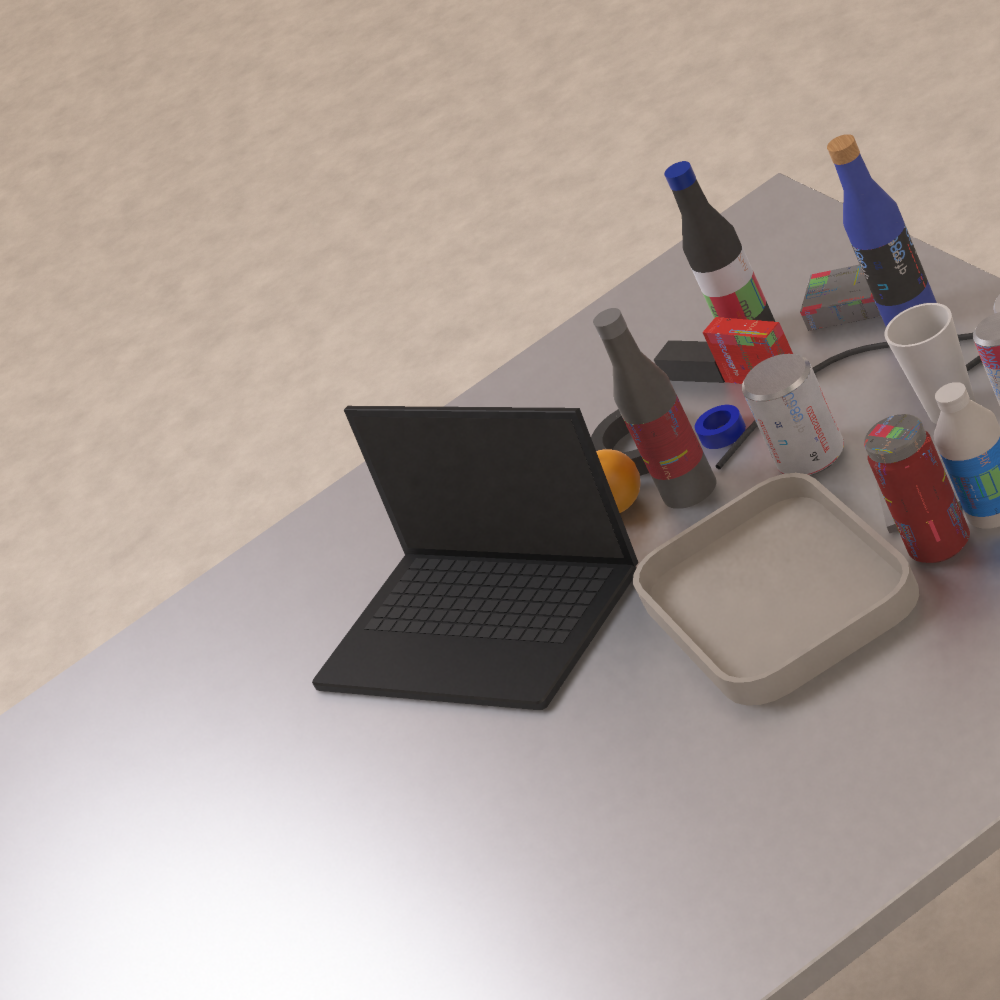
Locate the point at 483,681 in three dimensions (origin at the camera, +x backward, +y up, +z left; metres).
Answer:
(-3.008, -0.182, 0.017)

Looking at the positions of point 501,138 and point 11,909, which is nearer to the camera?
point 11,909

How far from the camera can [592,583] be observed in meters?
3.061

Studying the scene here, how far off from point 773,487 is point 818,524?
72mm

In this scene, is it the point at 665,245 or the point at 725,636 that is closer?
the point at 725,636

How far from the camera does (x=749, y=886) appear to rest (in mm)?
2634

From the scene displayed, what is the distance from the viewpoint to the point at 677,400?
307.3 cm

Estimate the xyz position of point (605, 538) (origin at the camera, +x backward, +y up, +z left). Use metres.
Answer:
(-3.057, -0.039, -0.107)

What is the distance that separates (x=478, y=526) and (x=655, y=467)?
20.1 cm

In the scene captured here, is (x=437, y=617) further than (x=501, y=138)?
No

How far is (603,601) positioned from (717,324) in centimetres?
37.9

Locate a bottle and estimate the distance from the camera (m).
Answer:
[878,235], 3.129 m

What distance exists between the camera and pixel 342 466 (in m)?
4.893

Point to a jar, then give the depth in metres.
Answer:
(916, 488), 2.821 metres

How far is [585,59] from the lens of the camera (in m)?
5.683

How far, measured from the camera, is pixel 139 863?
119.20 inches

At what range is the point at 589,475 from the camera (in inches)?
118.71

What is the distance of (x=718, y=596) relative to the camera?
2.974 meters

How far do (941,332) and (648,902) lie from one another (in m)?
0.679
